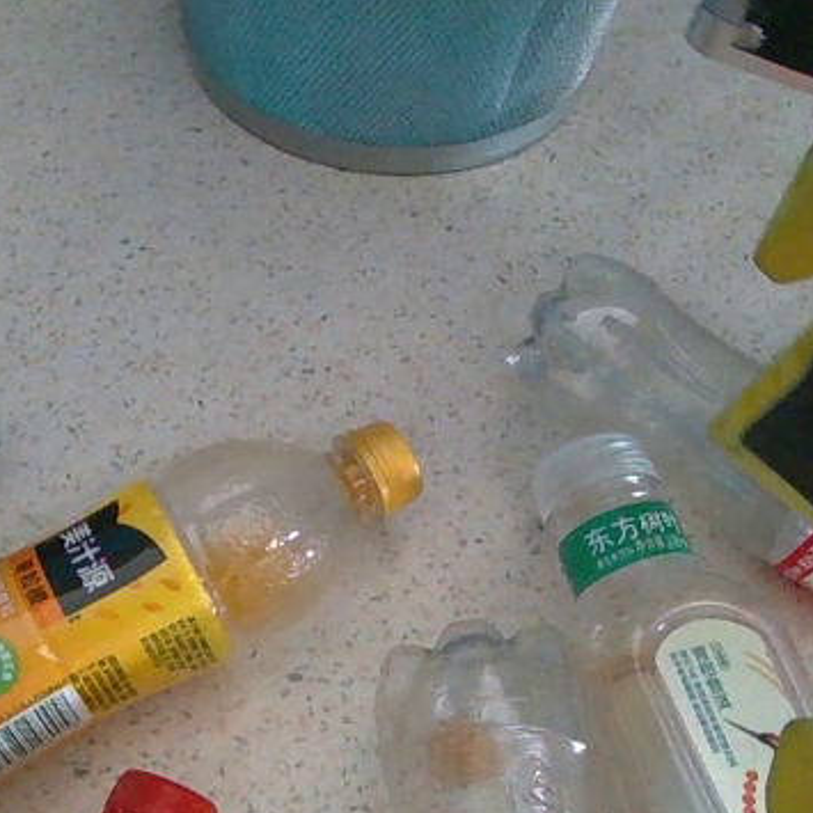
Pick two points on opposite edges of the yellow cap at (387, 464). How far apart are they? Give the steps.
Physical size: about 2.9 cm
Edge pixels: (363, 426), (411, 501)
Size in pixels = sqrt((411 - 363)^2 + (501 - 426)^2) = 89 px
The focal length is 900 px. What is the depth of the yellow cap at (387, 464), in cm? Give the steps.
Depth = focal length * physical size / size in pixels = 900 * 2.9 / 89 = 29.3 cm
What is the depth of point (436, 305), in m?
0.38
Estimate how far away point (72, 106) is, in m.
0.43
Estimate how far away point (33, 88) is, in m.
0.44
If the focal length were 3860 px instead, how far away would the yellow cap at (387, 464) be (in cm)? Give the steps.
Depth = focal length * physical size / size in pixels = 3860 * 2.9 / 89 = 125.8 cm
